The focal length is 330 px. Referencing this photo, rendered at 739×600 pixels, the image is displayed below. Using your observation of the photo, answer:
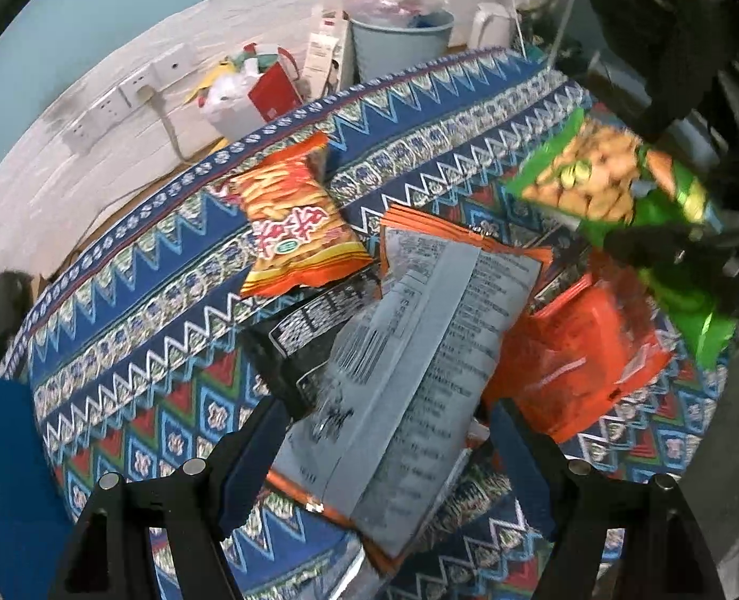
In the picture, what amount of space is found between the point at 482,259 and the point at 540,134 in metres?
0.200

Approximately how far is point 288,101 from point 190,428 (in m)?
0.615

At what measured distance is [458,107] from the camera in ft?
0.805

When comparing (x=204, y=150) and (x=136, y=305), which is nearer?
(x=136, y=305)

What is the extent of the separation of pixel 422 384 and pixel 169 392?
0.166m

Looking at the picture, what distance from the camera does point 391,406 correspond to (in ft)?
0.361

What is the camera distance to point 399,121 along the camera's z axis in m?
0.235

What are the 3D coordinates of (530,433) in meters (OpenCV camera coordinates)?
(0.047, 0.039, 0.081)

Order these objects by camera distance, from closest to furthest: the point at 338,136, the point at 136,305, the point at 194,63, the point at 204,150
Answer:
1. the point at 136,305
2. the point at 338,136
3. the point at 194,63
4. the point at 204,150

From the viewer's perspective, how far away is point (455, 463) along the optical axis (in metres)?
0.111

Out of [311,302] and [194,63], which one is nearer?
[311,302]

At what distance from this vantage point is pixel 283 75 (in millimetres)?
508

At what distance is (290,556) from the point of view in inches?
5.59

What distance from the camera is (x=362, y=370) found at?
0.374 feet

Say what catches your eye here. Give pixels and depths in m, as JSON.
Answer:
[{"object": "black packet", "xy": [303, 343], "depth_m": 0.167}, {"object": "orange packet", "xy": [574, 359], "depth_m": 0.138}, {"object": "red-and-yellow chip bag", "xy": [298, 231], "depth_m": 0.175}, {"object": "grey-backed bag", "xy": [415, 348], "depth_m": 0.115}]

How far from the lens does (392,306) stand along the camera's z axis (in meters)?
0.120

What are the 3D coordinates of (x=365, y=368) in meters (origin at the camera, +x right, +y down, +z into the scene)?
(-0.001, 0.024, 0.114)

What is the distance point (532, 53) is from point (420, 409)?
113.4 centimetres
